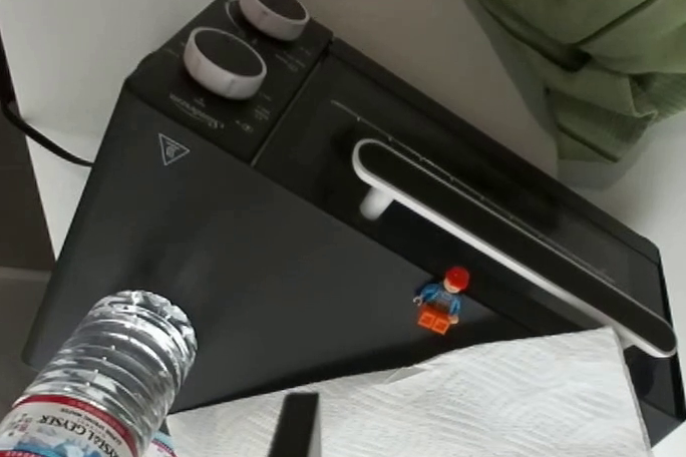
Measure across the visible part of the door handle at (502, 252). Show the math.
True size ≈ 19.6 cm
Endpoints: (353, 167), (674, 352)
Size in the image = √((674 − 353)² + (352 − 167)²) = 370 px
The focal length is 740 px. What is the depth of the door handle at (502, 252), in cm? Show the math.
Distance = focal length × true size ÷ size in the image = 740 × 19.6 ÷ 370 = 39.2 cm
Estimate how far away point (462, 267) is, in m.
0.401
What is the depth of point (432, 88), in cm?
52.5
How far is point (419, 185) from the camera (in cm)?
36.2
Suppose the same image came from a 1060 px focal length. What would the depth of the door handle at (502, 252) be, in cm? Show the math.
Distance = focal length × true size ÷ size in the image = 1060 × 19.6 ÷ 370 = 56.2 cm
